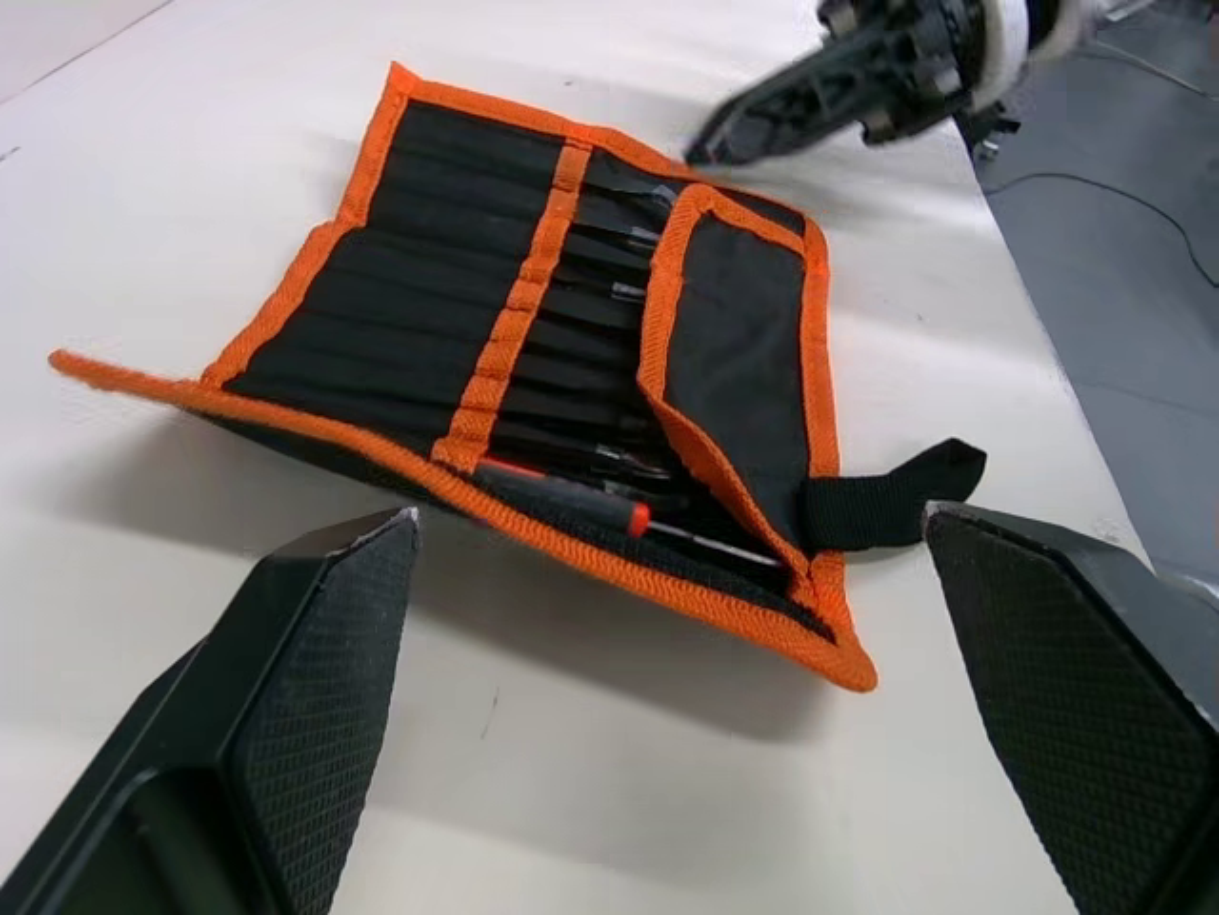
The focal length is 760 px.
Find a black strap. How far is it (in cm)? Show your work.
Location: (886, 504)
Opposite edges: (887, 474), (907, 546)
Span in pixels = √((907 − 887)² + (546 − 474)²) = 75 px
Real span ≈ 1.9 cm
Depth = focal length × real span / span in pixels = 760 × 1.9 / 75 = 19.3 cm
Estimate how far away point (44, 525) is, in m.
0.159
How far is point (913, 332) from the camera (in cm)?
26.5
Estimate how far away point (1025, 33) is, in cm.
25.7
